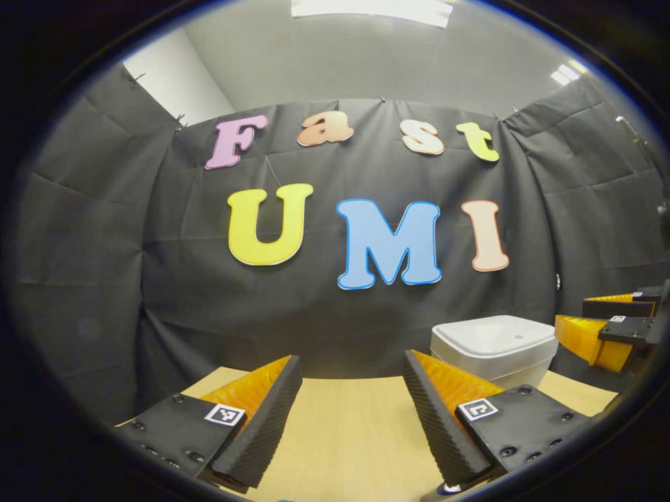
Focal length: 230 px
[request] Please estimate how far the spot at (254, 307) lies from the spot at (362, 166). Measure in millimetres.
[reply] Somewhere around 626 millimetres.
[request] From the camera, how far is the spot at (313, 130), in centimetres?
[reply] Roughly 69.7 centimetres.
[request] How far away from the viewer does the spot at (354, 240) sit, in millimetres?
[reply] Roughly 646 millimetres from the viewpoint.
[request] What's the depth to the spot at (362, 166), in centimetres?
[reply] It's 67.9 centimetres away.
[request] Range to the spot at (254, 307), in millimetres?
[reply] 660 millimetres or so.
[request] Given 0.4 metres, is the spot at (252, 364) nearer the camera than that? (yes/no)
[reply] No
